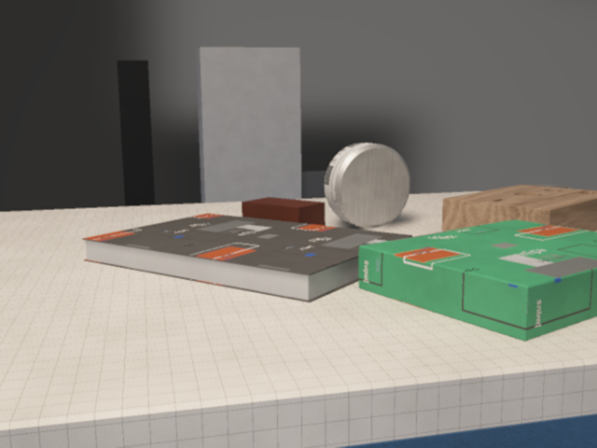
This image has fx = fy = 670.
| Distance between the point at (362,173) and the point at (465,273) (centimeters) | 29.4 cm |
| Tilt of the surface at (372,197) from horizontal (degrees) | 90° |
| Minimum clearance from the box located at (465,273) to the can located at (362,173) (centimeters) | 15.3 cm |
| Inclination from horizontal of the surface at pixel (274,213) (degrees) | 90° |
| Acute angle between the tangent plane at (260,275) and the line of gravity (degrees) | 0° |
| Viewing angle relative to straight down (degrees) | 80° |
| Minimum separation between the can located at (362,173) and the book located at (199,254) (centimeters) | 6.7 cm |
